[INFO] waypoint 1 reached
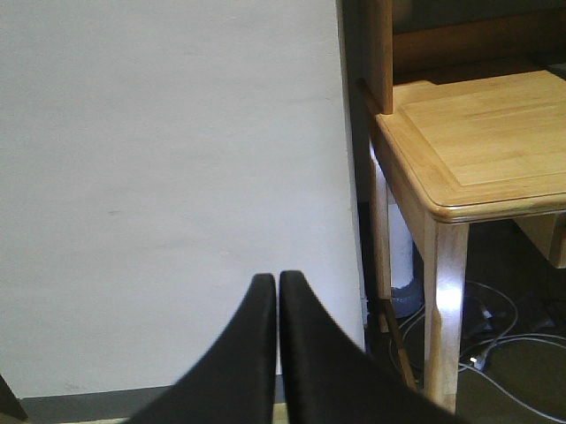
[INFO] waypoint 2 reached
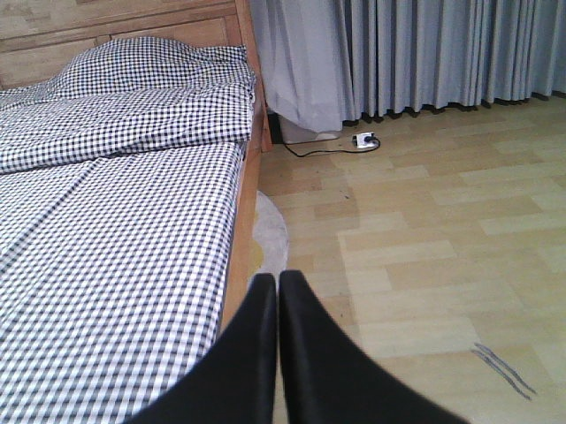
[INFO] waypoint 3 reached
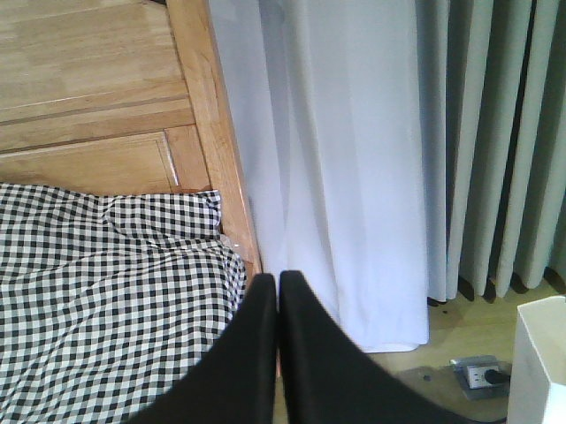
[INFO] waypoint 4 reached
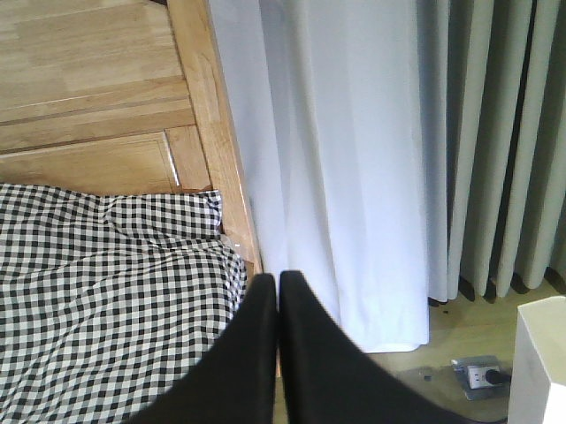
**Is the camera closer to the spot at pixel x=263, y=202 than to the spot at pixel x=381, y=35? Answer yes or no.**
No.

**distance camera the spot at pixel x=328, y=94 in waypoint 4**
Around 90.6 centimetres.

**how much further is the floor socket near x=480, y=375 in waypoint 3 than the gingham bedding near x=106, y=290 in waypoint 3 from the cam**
Around 37.6 centimetres.

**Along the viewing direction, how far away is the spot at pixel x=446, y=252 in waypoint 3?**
Around 125.1 centimetres.

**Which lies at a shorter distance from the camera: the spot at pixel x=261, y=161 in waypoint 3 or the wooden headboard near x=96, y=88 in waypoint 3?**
The wooden headboard near x=96, y=88 in waypoint 3.

